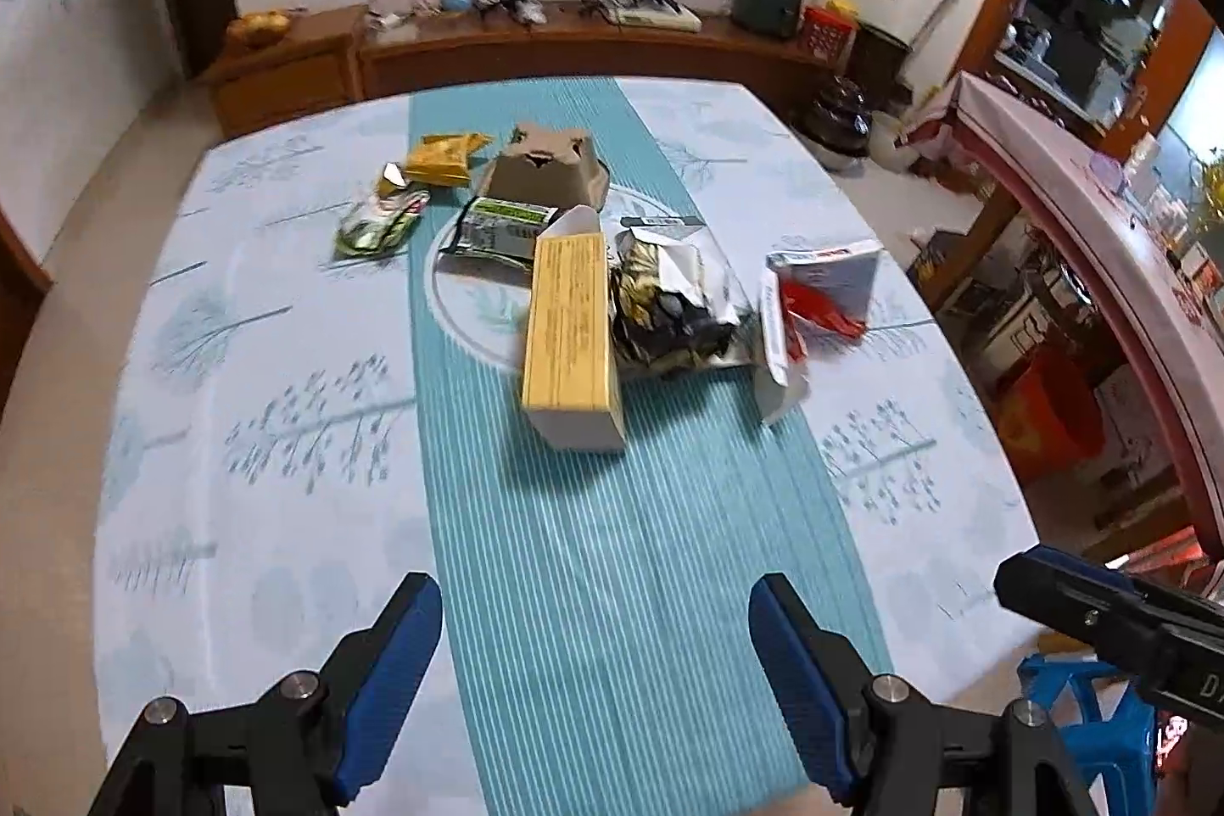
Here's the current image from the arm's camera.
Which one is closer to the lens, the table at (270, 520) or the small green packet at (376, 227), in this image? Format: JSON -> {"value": "table"}
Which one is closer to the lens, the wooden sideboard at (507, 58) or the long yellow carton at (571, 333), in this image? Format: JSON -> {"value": "long yellow carton"}
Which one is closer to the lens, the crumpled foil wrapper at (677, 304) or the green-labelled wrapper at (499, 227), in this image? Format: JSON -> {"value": "crumpled foil wrapper"}
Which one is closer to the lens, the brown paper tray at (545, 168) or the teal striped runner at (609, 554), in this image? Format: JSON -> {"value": "teal striped runner"}
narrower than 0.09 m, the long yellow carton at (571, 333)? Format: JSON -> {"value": true}
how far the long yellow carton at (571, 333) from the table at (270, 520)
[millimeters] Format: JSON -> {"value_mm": 189}
